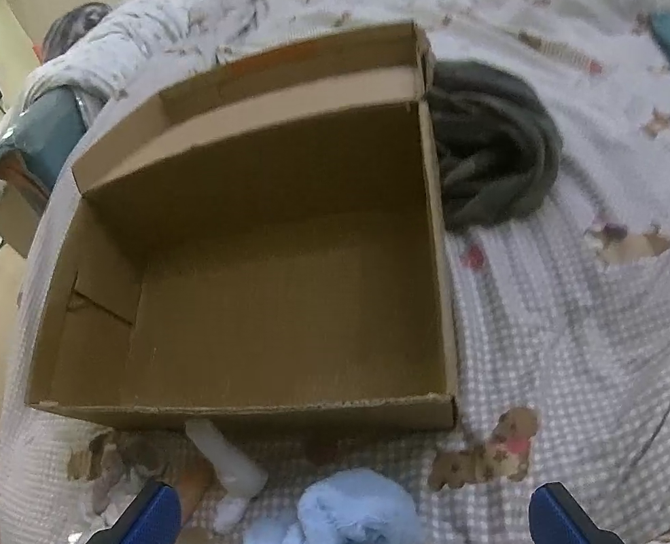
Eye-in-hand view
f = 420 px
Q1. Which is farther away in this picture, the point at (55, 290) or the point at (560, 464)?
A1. the point at (55, 290)

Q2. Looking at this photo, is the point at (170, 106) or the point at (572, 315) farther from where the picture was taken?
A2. the point at (170, 106)

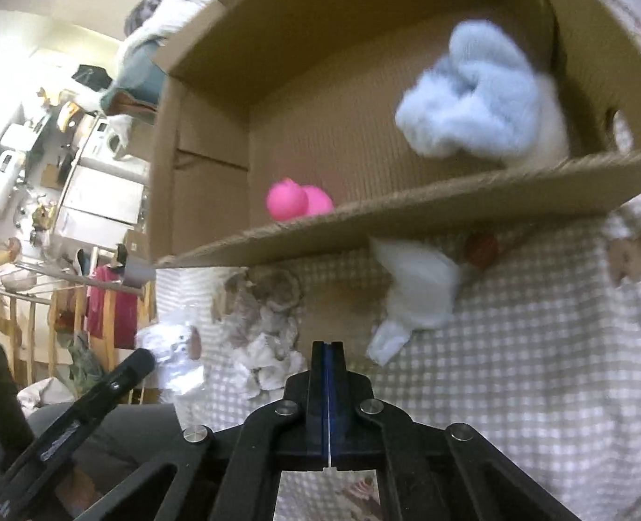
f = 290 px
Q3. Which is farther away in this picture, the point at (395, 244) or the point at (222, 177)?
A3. the point at (222, 177)

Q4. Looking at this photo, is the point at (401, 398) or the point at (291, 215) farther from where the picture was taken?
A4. the point at (291, 215)

